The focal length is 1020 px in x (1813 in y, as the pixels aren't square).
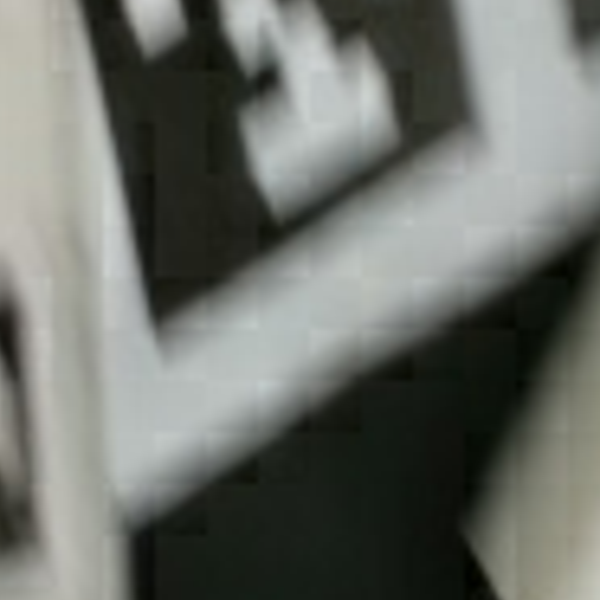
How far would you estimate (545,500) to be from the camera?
0.141 metres

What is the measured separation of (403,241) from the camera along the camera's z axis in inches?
5.41

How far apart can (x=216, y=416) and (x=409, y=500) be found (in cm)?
2.8

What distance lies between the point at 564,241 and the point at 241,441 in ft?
0.153

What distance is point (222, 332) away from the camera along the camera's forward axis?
0.136m

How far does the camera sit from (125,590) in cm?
13.8

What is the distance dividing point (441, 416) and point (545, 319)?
0.053ft

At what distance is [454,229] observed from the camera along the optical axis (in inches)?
5.45

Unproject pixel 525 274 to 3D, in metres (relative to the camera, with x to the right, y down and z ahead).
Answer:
(0.031, -0.002, 0.141)

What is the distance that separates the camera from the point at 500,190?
5.46 inches

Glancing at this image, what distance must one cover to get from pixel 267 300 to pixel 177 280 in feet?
0.040

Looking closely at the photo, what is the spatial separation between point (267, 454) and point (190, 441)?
0.011 meters

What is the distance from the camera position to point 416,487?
5.58 inches

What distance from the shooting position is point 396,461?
141 millimetres

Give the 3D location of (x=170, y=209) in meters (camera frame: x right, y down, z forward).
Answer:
(-0.017, -0.007, 0.134)

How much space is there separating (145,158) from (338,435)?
0.034 meters

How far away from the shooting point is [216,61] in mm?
132

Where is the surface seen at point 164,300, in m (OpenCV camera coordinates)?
(-0.018, 0.000, 0.135)
